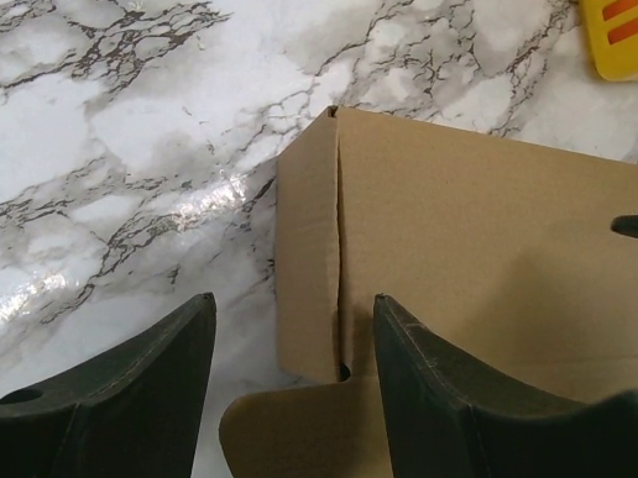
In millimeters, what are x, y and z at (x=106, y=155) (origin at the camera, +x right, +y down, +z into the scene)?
(-81, -32, 183)

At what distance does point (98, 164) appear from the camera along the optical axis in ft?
0.596

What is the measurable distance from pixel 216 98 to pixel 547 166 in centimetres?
14.3

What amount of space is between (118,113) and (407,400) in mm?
155

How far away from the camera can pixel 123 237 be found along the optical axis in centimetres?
18.2

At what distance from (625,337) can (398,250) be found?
0.111 meters

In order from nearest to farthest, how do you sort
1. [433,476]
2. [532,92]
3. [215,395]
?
[433,476]
[215,395]
[532,92]

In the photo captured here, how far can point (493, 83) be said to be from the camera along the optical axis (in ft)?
0.889

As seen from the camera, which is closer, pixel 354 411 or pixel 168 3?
pixel 354 411

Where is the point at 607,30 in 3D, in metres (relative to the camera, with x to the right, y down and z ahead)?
(0.169, -0.122, 0.284)

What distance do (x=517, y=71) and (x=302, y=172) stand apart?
0.170m

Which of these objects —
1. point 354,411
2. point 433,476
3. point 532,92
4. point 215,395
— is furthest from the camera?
point 532,92

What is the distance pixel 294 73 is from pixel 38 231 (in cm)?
12.5

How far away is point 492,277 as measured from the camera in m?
0.178

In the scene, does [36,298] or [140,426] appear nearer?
[140,426]

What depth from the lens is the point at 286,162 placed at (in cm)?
19.9

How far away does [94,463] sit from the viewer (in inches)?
2.68

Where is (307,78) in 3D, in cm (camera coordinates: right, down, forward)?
(-0.5, -7.4, 22.3)

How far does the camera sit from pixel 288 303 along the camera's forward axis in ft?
0.622

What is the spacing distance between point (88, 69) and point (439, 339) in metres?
0.164

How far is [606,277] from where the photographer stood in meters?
0.204

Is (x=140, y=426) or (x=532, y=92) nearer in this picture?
(x=140, y=426)

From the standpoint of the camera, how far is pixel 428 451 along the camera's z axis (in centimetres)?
7.8
